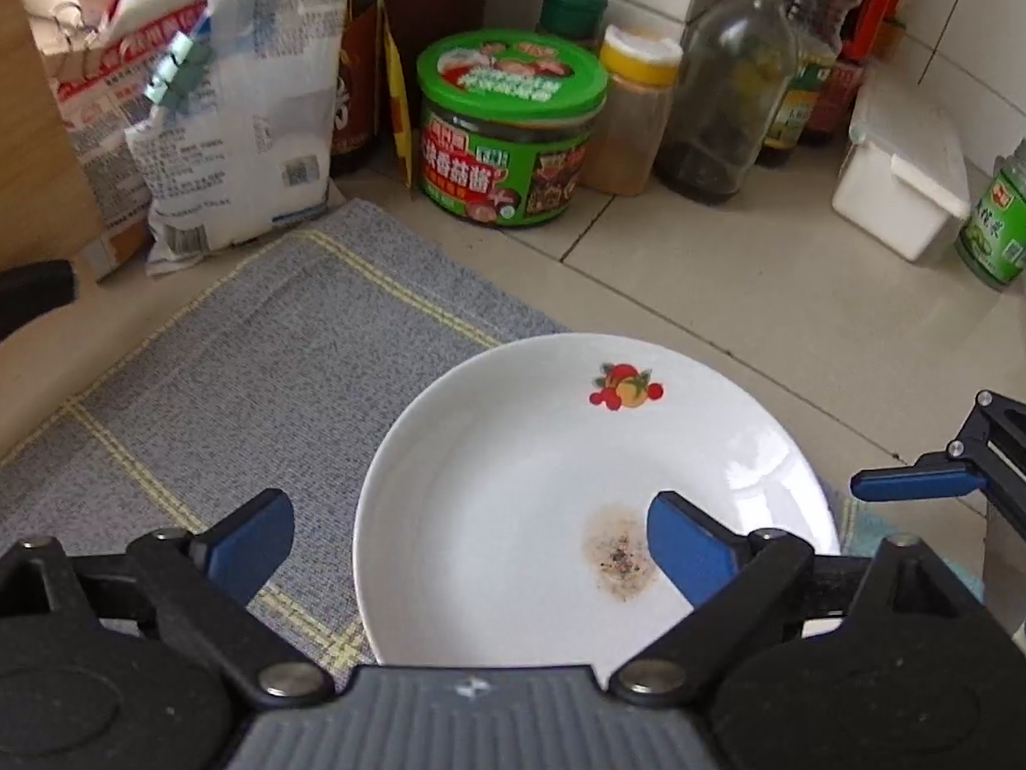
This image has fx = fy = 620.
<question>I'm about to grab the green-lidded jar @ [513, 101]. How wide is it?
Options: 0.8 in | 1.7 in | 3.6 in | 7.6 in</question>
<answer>3.6 in</answer>
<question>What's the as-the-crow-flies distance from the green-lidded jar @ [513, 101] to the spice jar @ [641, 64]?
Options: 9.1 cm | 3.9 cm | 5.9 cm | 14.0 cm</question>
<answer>9.1 cm</answer>
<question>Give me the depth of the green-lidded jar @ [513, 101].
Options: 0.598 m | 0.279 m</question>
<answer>0.279 m</answer>
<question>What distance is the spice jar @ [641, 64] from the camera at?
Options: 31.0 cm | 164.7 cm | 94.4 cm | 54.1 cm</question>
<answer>31.0 cm</answer>
